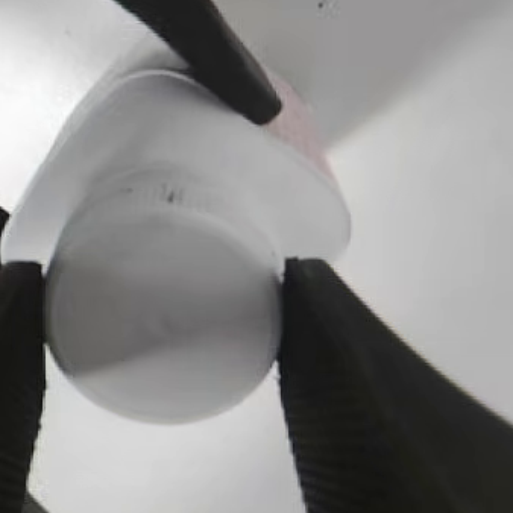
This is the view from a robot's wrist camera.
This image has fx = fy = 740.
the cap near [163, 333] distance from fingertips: 0.4 cm
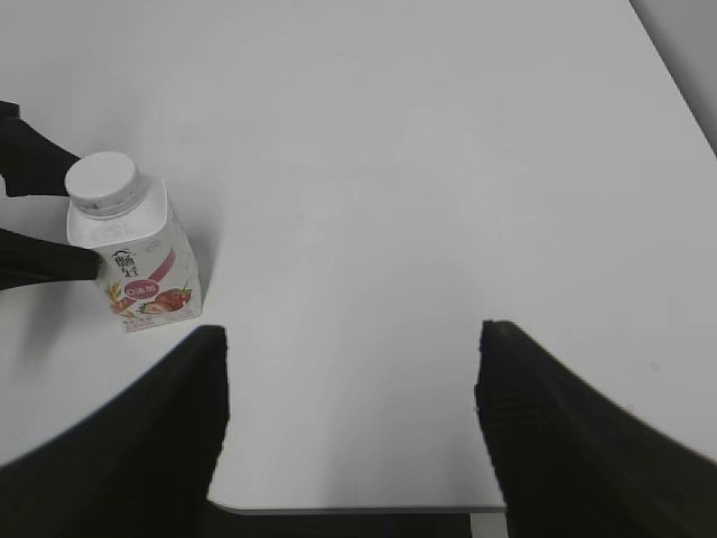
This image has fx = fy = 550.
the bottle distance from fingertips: 24.4 cm
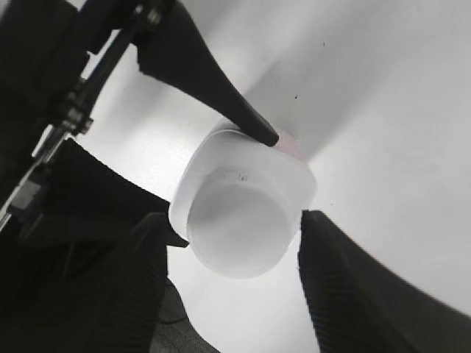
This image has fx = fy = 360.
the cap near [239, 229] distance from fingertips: 1.0 cm
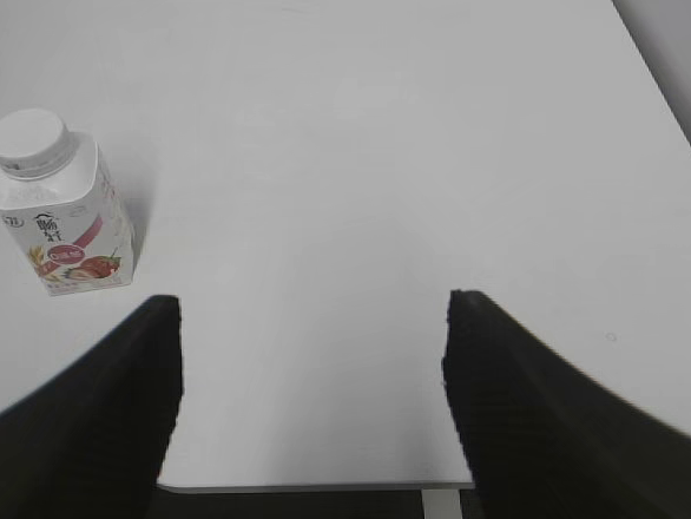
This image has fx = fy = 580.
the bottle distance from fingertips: 24.3 cm
